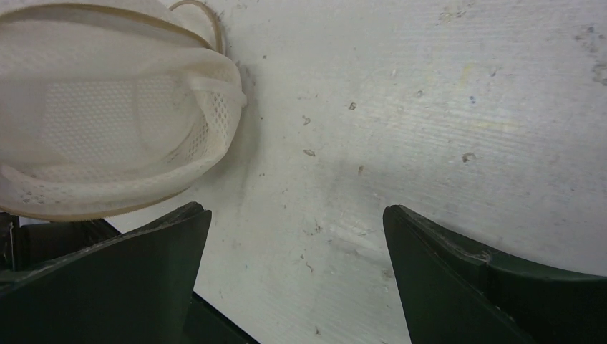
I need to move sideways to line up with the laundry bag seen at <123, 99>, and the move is 10.5 cm to the left.
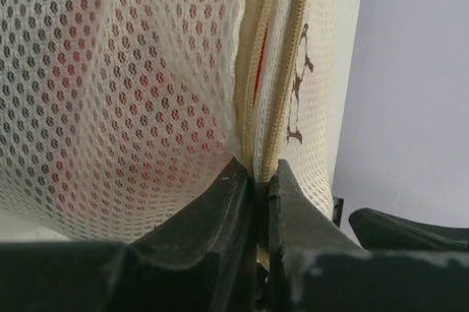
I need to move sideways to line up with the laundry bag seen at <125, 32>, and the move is 4.0 cm to the left.
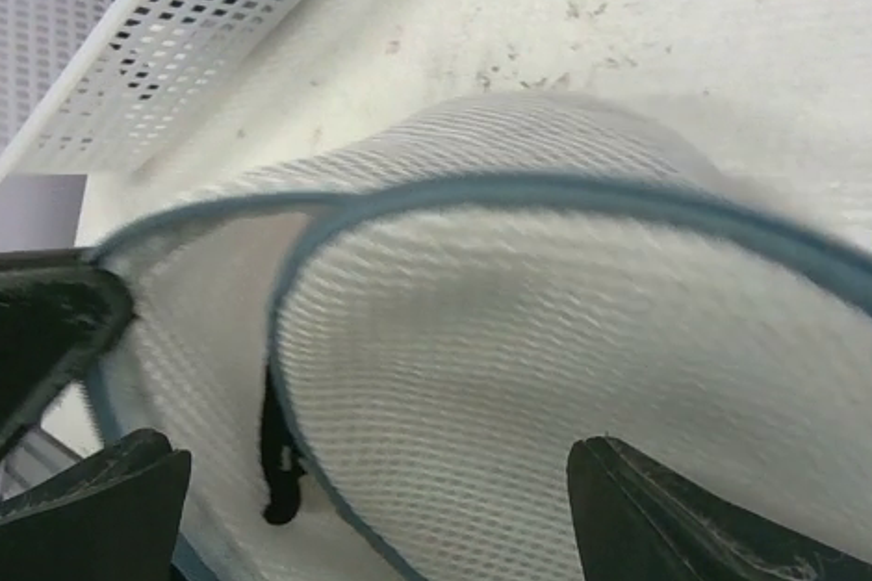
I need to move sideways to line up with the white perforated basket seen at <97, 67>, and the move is 15.5 cm to the left.
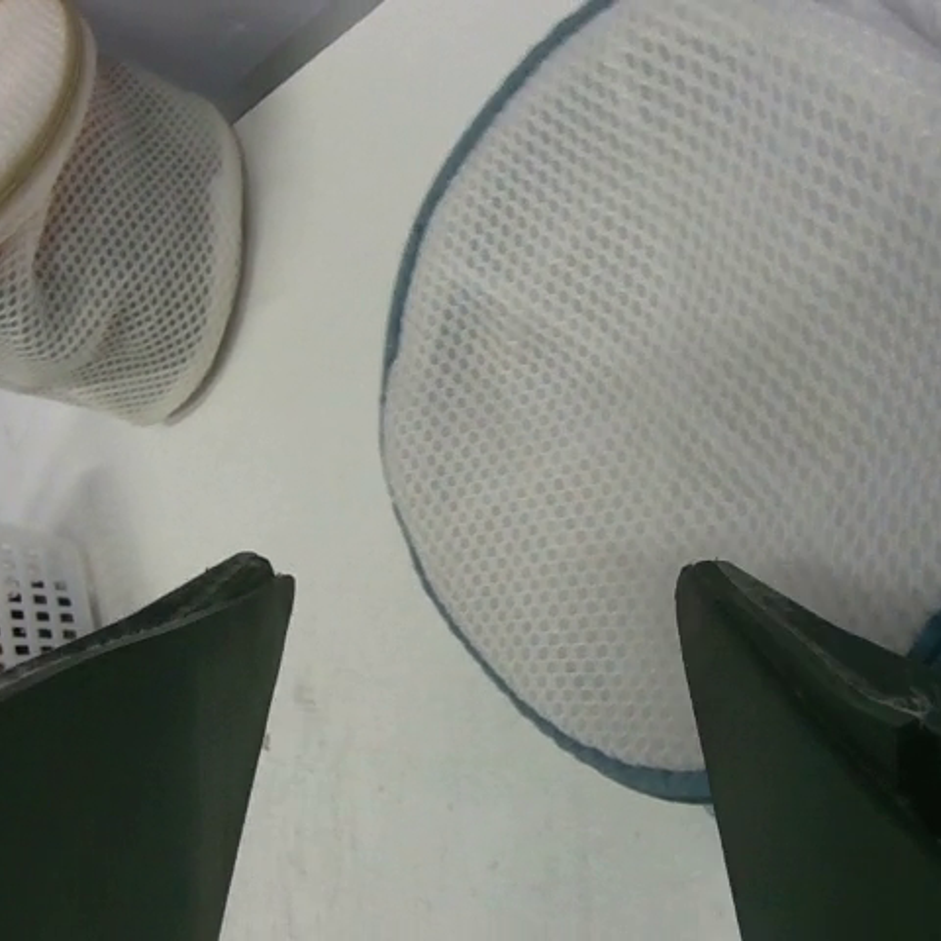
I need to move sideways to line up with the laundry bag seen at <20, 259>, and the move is 17.8 cm to the left.
